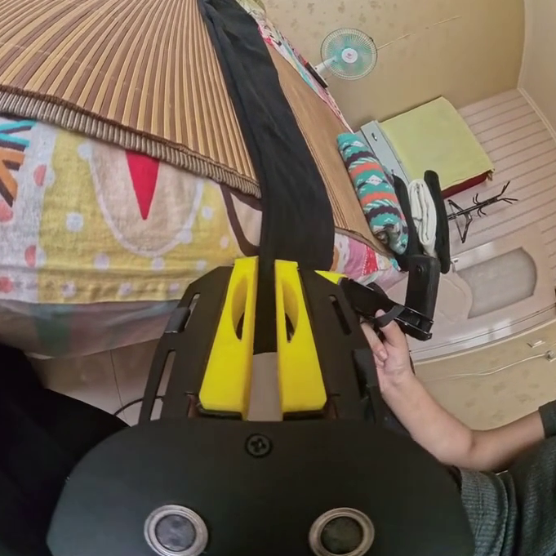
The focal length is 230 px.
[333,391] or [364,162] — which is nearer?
[333,391]

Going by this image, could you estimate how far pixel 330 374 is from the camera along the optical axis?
71 mm

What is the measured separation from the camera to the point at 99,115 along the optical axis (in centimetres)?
8.3

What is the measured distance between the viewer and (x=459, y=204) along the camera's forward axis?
6.683 ft

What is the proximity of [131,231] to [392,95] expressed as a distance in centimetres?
283.2

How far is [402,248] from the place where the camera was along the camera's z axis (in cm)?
85.6

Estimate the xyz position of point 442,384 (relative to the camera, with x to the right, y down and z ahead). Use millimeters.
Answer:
(1063, 693, 1186)

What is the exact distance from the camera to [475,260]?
2018mm

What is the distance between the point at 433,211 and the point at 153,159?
1.086m

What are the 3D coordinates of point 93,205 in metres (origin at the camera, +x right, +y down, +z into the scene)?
(-0.093, -0.036, 0.090)

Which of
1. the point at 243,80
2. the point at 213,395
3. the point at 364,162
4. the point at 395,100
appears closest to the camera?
the point at 213,395

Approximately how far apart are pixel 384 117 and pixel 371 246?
99.58 inches

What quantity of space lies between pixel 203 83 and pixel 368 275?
1.688 ft

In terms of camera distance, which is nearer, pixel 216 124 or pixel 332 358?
pixel 332 358

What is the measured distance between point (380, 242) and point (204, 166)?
0.764m

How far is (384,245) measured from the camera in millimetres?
833

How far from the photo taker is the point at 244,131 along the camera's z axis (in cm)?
21.6

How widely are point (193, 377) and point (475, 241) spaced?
9.816 feet

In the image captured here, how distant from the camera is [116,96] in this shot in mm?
95

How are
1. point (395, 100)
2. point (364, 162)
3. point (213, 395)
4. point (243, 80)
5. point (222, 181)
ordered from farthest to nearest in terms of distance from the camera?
point (395, 100), point (364, 162), point (243, 80), point (222, 181), point (213, 395)

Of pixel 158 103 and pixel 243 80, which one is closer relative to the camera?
pixel 158 103

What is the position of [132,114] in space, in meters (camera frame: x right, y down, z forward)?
(-0.091, -0.102, 0.104)

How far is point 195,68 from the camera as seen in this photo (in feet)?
0.596
